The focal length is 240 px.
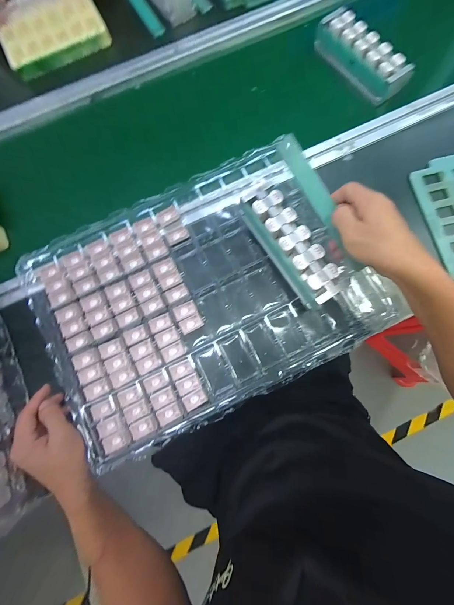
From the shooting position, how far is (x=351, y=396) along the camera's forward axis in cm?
49.5

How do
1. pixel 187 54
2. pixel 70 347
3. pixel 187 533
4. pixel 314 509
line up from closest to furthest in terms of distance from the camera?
pixel 314 509 < pixel 70 347 < pixel 187 54 < pixel 187 533

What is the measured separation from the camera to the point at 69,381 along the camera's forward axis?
36.0 centimetres

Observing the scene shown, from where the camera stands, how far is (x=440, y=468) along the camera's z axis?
0.905 meters

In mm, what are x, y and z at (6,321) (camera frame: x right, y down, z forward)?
(-359, 30, 393)

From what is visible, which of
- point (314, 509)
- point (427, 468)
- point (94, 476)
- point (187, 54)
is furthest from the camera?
point (427, 468)

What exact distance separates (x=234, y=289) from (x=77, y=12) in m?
0.663

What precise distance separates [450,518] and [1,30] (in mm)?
985

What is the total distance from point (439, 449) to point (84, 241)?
4.413 ft

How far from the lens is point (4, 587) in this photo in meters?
0.919

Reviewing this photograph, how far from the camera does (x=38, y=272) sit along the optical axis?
0.390 meters

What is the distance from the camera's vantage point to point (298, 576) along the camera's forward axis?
0.179 metres

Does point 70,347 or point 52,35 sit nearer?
point 70,347

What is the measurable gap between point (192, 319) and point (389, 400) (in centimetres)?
105.1

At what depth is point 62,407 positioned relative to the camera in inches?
13.55

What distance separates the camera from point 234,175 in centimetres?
41.0

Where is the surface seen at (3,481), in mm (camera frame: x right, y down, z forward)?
(-293, 234, 317)

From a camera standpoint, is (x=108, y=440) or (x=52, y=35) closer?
(x=108, y=440)

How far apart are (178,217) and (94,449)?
0.374m

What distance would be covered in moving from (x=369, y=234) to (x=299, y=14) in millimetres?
628

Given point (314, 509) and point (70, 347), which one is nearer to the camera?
point (314, 509)

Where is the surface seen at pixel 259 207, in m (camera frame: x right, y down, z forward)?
(0.046, -0.135, 0.345)

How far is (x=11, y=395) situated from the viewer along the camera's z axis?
0.366 m
